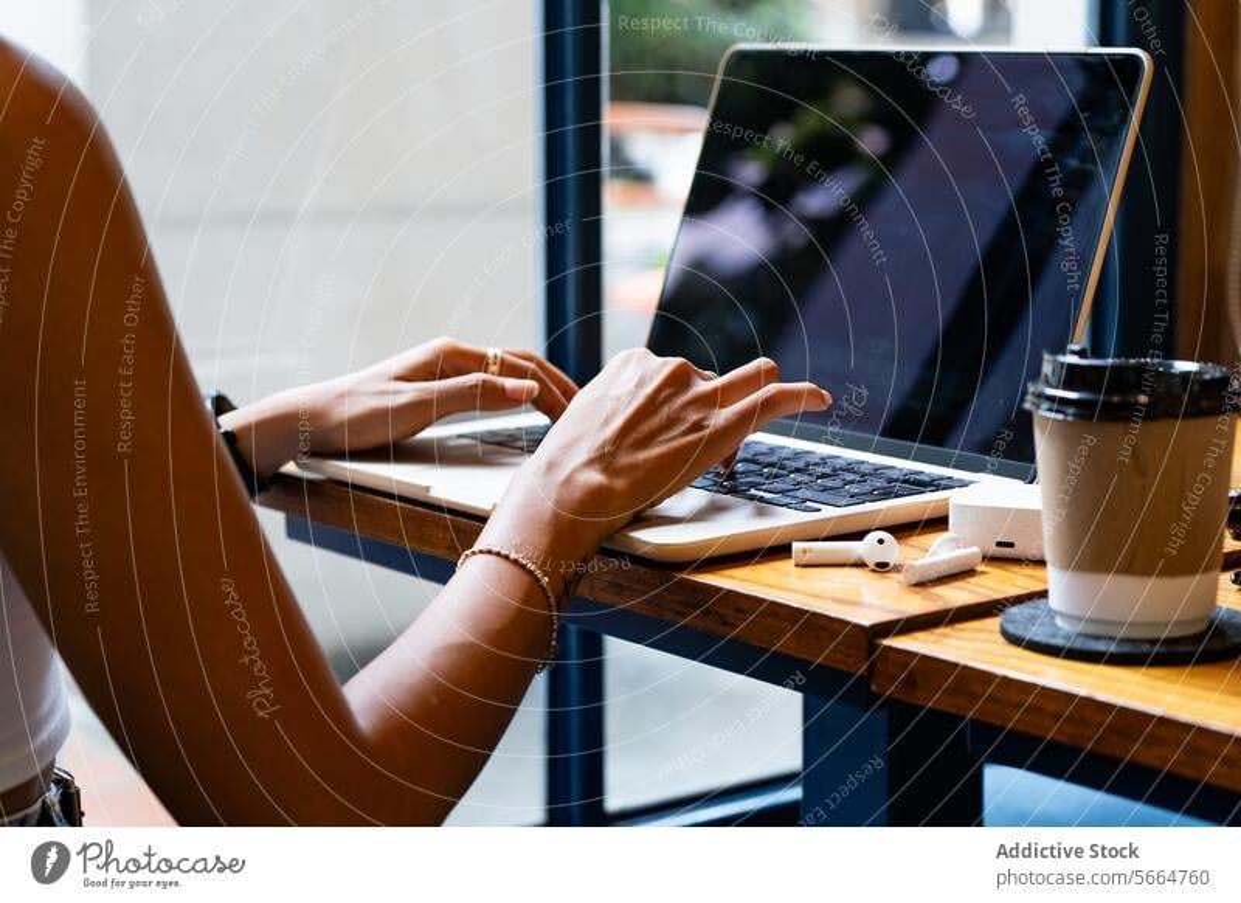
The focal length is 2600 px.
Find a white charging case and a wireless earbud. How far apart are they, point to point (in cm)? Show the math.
White charging case: at (999, 518), depth ≈ 108.4 cm
Wireless earbud: at (850, 553), depth ≈ 108.2 cm
Gap in the image plane ≈ 6.4 cm
Depth gap = 108.4 - 108.2 = 0.2 cm
Straight-line distance = √(gap in the image plane² + depth gap²) = √(6.4² + 0.2²) = 6.4 cm
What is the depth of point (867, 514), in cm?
113.5
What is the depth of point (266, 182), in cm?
173.6
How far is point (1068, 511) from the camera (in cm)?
95.2
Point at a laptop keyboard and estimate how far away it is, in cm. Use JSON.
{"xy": [779, 475], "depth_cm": 122.0}
